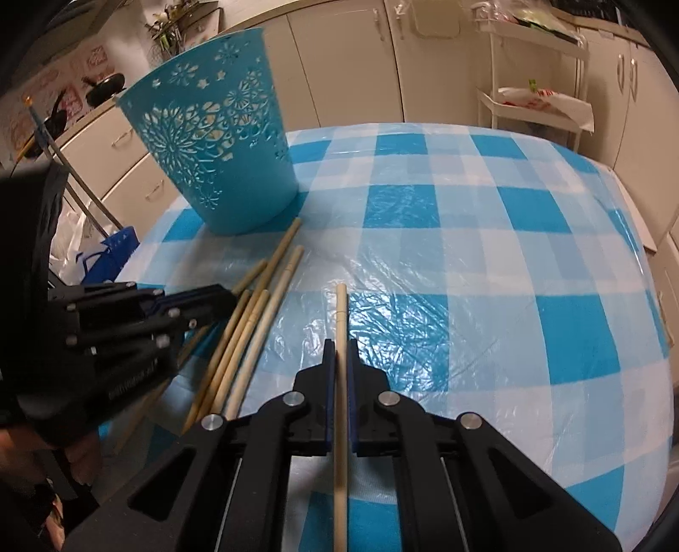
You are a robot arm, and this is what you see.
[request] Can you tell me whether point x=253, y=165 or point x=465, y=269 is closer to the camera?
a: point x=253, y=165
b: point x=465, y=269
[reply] b
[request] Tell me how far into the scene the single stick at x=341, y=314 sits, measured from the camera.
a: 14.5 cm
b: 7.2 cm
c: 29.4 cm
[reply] a
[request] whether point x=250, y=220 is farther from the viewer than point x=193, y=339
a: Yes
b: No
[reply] a
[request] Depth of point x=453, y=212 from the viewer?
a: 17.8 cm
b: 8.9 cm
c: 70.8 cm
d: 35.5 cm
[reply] a
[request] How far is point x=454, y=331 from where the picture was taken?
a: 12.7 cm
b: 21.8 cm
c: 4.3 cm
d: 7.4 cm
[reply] a
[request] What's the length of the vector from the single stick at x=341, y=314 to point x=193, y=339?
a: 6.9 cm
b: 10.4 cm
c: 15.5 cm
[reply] b
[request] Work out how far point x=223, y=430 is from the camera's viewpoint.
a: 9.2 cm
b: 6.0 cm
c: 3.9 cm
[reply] b
